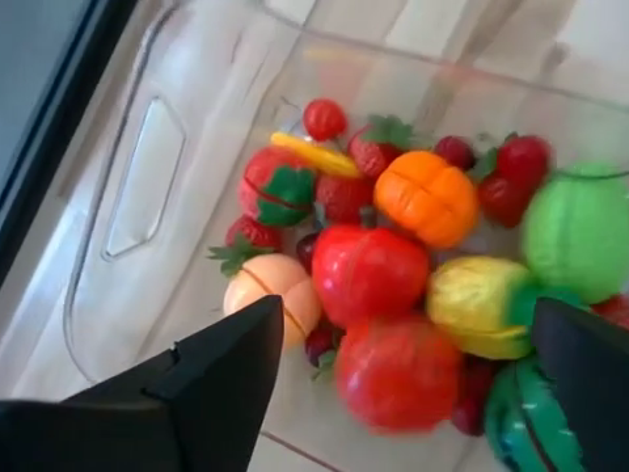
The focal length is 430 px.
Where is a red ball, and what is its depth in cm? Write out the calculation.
Pixel: (399, 358)
Edge pixels: (334, 373), (459, 373)
Apparent span = 459 - 334 = 125 px
Actual span ≈ 5.6 cm
Distance = focal length × actual span / apparent span = 430 × 5.6 / 125 = 19.3 cm
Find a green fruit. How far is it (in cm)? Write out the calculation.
Pixel: (582, 223)
Edge pixels: (581, 163), (581, 298)
Apparent span = 298 - 163 = 135 px
Actual span ≈ 6.0 cm
Distance = focal length × actual span / apparent span = 430 × 6.0 / 135 = 19.1 cm
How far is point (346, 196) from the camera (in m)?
0.225
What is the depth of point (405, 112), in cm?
25.3
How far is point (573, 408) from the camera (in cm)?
8.9
